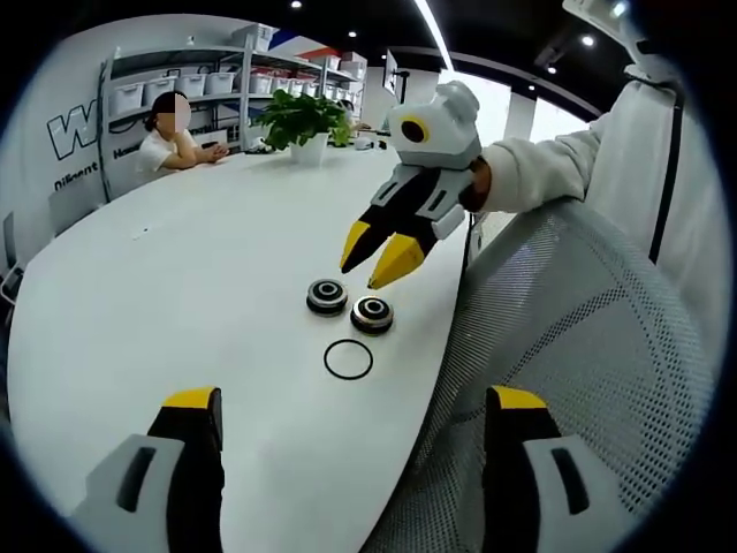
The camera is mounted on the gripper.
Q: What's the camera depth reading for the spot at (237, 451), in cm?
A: 13.1
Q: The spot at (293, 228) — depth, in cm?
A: 40.3
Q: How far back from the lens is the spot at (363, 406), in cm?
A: 17.9
